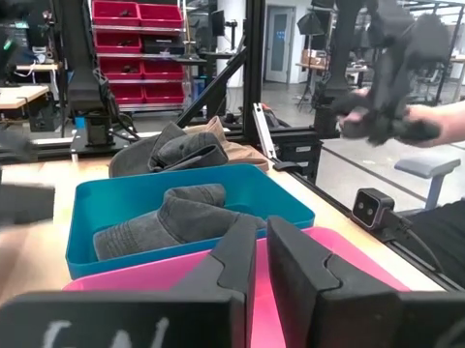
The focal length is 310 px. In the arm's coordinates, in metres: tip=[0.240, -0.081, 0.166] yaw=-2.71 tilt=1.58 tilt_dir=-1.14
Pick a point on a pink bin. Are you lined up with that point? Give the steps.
Pink bin: pixel (155, 275)
Where the gripper would land if lowered vertically: below the picture
Offset right in the picture ≈ -0.071 m
Offset up in the picture ≈ 0.122 m
Picture right, in the arm's axes = (cos(yaw), sin(yaw)) = (cos(-2.71), sin(-2.71)) = (-0.908, -0.418)
Picture up, in the arm's axes = (-sin(yaw), cos(yaw)) = (0.418, -0.908)
Move = offset right * picture right + offset up * picture up = -0.071 * (-0.908, -0.418) + 0.122 * (0.418, -0.908) = (0.115, -0.081) m
New position = tip + move = (0.240, -0.081) + (0.115, -0.081) = (0.355, -0.162) m
Length of the move = sqrt(0.115^2 + (-0.081)^2) = 0.141 m
Lined up (within 0.02 m)? 0.141 >= 0.02, so no
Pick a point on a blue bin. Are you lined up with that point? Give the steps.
Blue bin: pixel (111, 199)
Where the gripper would land if lowered vertically: below the picture
Offset right in the picture ≈ -0.173 m
Offset up in the picture ≈ 0.296 m
Picture right, in the arm's axes = (cos(yaw), sin(yaw)) = (cos(-2.71), sin(-2.71)) = (-0.908, -0.418)
Picture up, in the arm's axes = (-sin(yaw), cos(yaw)) = (0.418, -0.908)
Move = offset right * picture right + offset up * picture up = -0.173 * (-0.908, -0.418) + 0.296 * (0.418, -0.908) = (0.281, -0.196) m
New position = tip + move = (0.240, -0.081) + (0.281, -0.196) = (0.521, -0.277) m
Length of the move = sqrt(0.281^2 + (-0.196)^2) = 0.343 m
Lined up (within 0.02 m)? 0.343 >= 0.02, so no
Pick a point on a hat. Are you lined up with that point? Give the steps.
Hat: pixel (171, 151)
Where the gripper would land if lowered vertically: below the picture
Offset right in the picture ≈ -0.112 m
Offset up in the picture ≈ 0.421 m
Picture right, in the arm's axes = (cos(yaw), sin(yaw)) = (cos(-2.71), sin(-2.71)) = (-0.908, -0.418)
Picture up, in the arm's axes = (-sin(yaw), cos(yaw)) = (0.418, -0.908)
Move = offset right * picture right + offset up * picture up = -0.112 * (-0.908, -0.418) + 0.421 * (0.418, -0.908) = (0.278, -0.335) m
New position = tip + move = (0.240, -0.081) + (0.278, -0.335) = (0.518, -0.416) m
Length of the move = sqrt(0.278^2 + (-0.335)^2) = 0.435 m
Lined up (within 0.02 m)? 0.435 >= 0.02, so no
